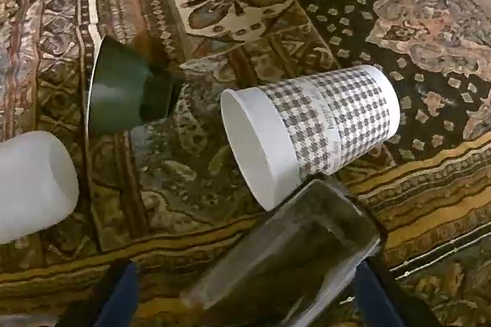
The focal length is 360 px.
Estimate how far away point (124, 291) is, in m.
0.098
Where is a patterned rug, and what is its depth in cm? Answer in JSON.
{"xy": [485, 191], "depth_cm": 21.3}
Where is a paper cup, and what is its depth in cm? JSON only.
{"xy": [292, 130], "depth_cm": 17.7}
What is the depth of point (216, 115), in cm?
25.8
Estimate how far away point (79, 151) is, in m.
0.260
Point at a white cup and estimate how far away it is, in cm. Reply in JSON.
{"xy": [20, 186], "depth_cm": 19.1}
